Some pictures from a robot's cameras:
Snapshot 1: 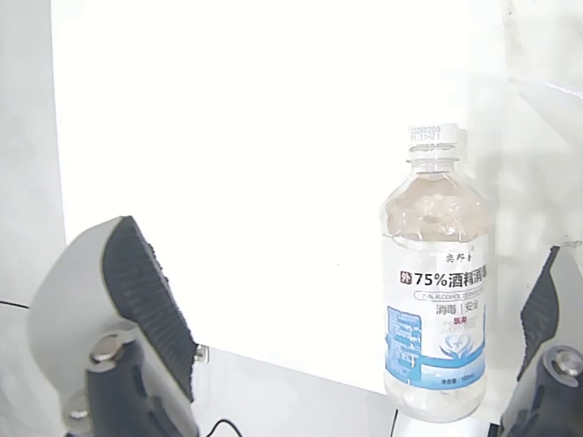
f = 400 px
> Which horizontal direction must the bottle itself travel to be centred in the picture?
Left.
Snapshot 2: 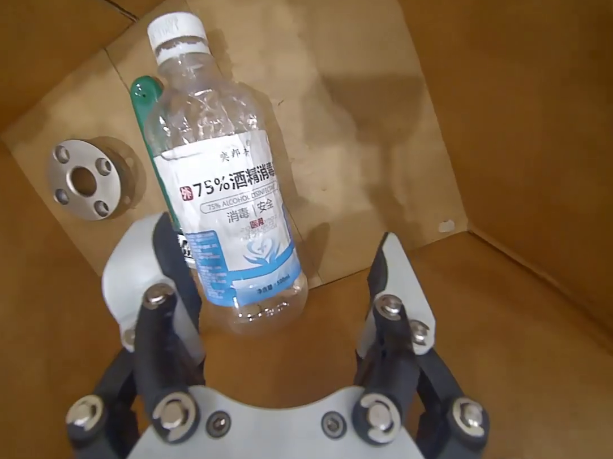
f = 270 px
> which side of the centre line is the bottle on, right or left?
Left.
